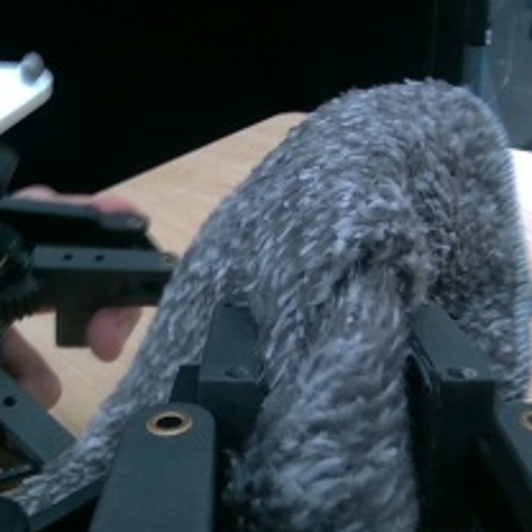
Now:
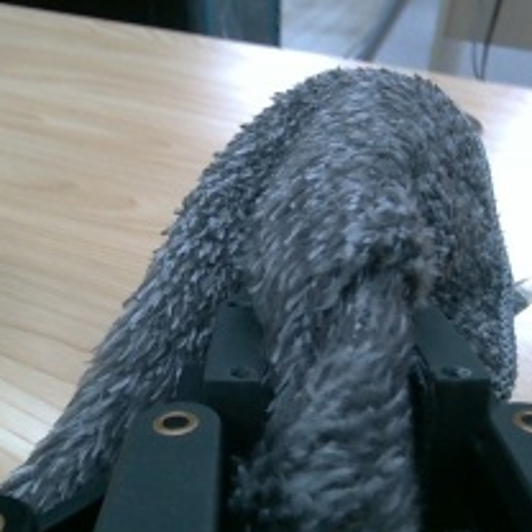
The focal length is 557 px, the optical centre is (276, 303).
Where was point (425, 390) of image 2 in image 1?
on the gripper
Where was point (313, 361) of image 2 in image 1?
moved
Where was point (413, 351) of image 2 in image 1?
on the gripper
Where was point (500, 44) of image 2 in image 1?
out of view
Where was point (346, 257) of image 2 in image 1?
moved
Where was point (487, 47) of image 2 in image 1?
out of view
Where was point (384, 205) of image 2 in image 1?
moved
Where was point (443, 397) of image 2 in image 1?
on the gripper
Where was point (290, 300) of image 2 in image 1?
moved
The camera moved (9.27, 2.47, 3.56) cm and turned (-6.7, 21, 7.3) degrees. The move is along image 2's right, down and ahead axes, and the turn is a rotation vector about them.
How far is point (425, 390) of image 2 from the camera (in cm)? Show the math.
Match in image 1: it moves with the camera, so can't triangulate
Depth ≈ 7.8 cm
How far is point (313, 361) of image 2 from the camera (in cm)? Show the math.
Match in image 1: it moved, so can't triangulate
Depth ≈ 7.8 cm
